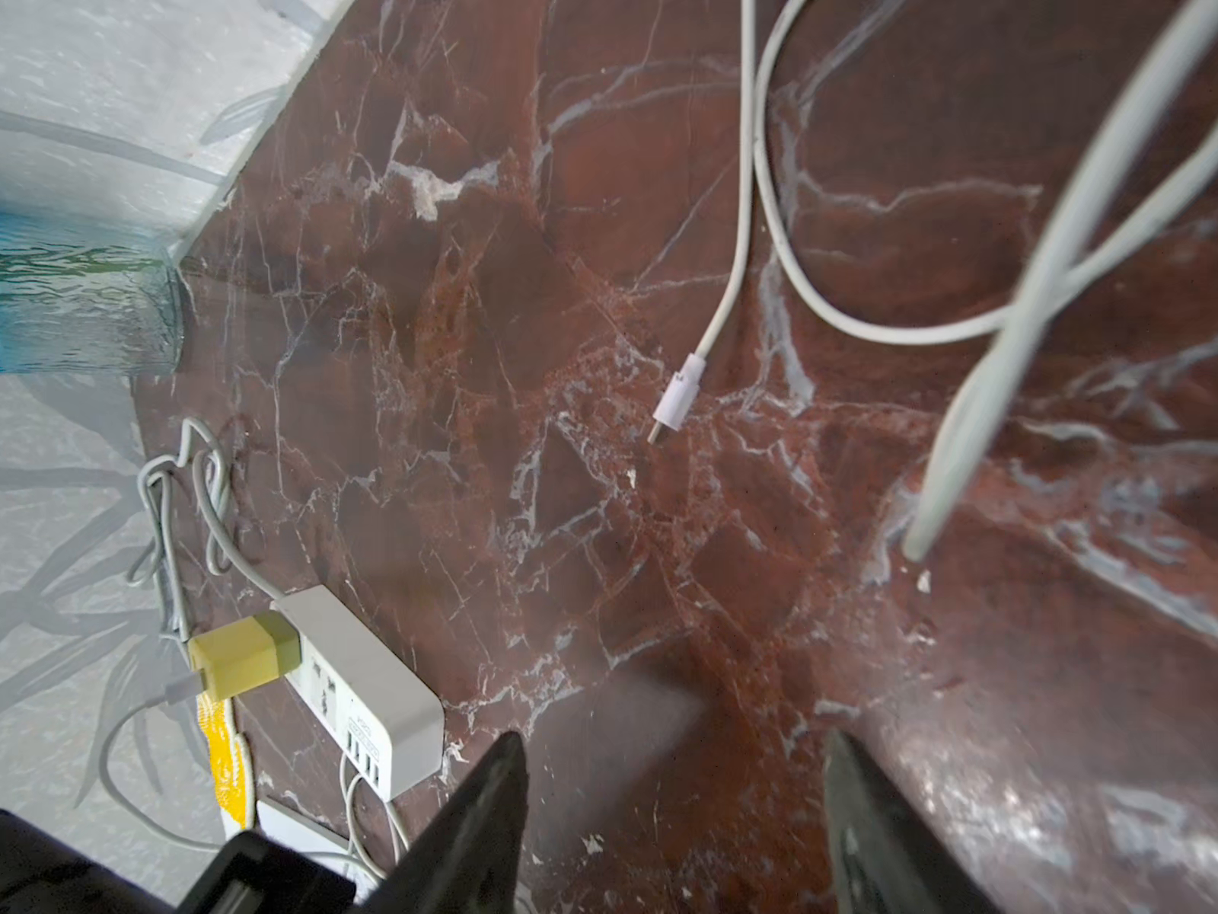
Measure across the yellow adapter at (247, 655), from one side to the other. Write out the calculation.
Physical span ≈ 4.1 cm
Edge pixels: (235, 622), (259, 686)
Apparent span = √((259 − 235)² + (686 − 622)²) = 68 px
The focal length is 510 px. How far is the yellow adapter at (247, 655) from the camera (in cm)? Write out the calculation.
Depth = focal length × physical span / apparent span = 510 × 4.1 / 68 = 30.8 cm
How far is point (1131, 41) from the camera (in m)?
0.104
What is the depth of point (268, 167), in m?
0.333
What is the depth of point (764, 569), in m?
0.168
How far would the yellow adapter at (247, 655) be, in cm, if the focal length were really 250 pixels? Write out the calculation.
Depth = focal length × physical span / apparent span = 250 × 4.1 / 68 = 15.1 cm
